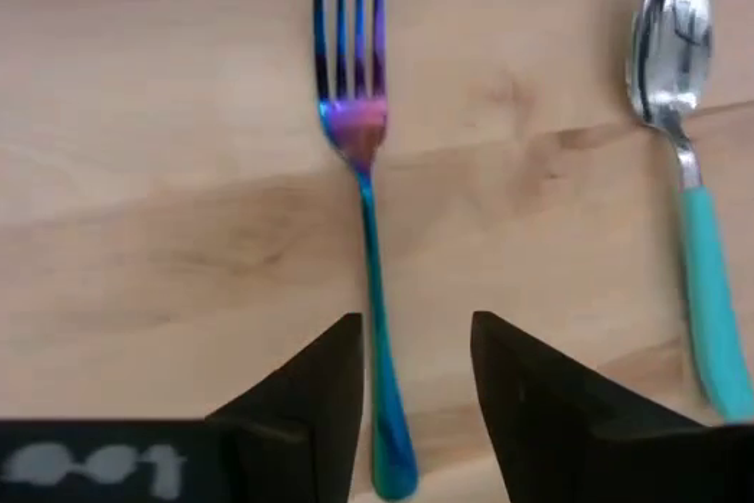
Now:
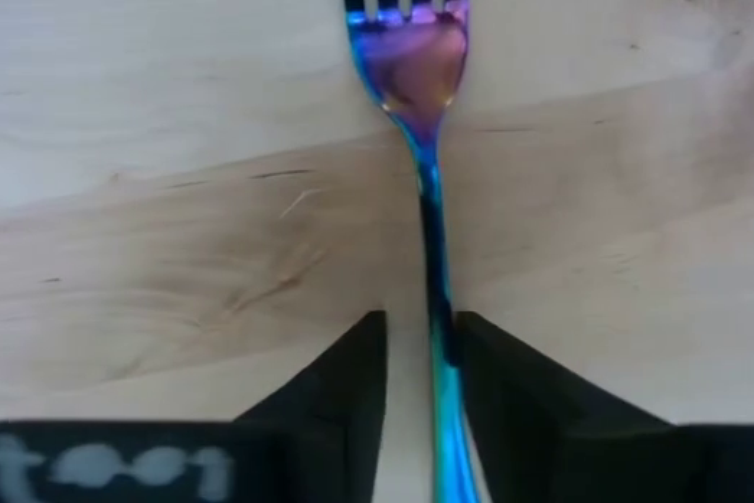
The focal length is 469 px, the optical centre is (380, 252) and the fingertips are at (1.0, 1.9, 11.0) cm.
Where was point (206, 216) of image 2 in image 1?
[221, 215]
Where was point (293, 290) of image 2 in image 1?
[276, 263]
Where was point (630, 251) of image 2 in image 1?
[475, 241]
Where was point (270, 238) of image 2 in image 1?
[259, 230]
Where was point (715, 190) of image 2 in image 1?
[519, 207]
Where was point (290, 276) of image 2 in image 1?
[273, 254]
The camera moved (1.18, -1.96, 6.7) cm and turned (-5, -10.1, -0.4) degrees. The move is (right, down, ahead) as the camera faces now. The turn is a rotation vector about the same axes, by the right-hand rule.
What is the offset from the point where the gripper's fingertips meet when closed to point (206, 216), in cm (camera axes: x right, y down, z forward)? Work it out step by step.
Same point in image 1: (221, 215)
Lens distortion: small
With the camera's turn undone = (221, 215) rotated by (5, 10.1, 0.4) degrees = (308, 175)
Disparity in x = 308 - 206 = 102 px
Pixels from centre = 308 - 380 = -72 px
Depth = (focal length × move right - pixels from centre × move ahead) / disparity = (469 × 1.18 - (-72) × 6.7) / 102 = (553.42 - (-482.4)) / 102 = 1035.82 / 102 = 10.2 cm
Right of the camera = (x - centre x) × depth / focal length = (206 - 380) × 10.2 / 469 = -3.8 cm
Down from the camera = (y - centre y) × depth / focal length = (216 - 252) × 10.2 / 469 = -0.8 cm
Offset = (right, down, depth) - fingertips = (-3.8, -0.8, 10.2) - (1.0, 1.9, 11.0) = (-4.8, -2.7, -0.8) cm
Is that point where the fingertips would close? no
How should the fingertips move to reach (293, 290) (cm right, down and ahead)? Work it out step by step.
Same point in image 1: (276, 263)
Lens distortion: small
With the camera's turn undone = (276, 263) rotated by (5, 10.1, 0.4) degrees = (360, 222)
Disparity in y = 222 - 290 = -68 px
Pixels from centre = 222 - 252 = -30 px
Depth = (focal length × move down - pixels from centre × move ahead) / disparity = (469 × (-1.96) - (-30) × 6.7) / (-68) = (-919.24 - (-201)) / (-68) = -718.24 / (-68) = 10.6 cm
Right of the camera = (x - centre x) × depth / focal length = (293 - 380) × 10.6 / 469 = -2.0 cm
Down from the camera = (y - centre y) × depth / focal length = (290 - 252) × 10.6 / 469 = 0.9 cm
Offset = (right, down, depth) - fingertips = (-2.0, 0.9, 10.6) - (1.0, 1.9, 11.0) = (-3.0, -1.0, -0.4) cm
Is that point where the fingertips would close? maybe
